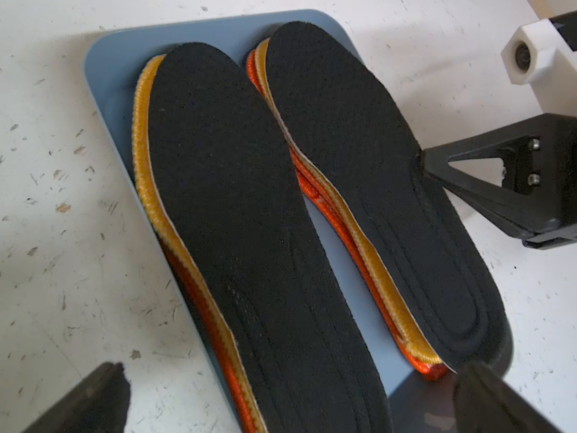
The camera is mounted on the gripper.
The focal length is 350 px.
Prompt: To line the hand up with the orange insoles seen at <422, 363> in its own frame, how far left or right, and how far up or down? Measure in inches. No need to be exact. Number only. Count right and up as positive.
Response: 3, -4

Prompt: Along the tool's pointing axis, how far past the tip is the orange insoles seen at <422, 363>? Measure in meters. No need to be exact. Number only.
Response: 0.09

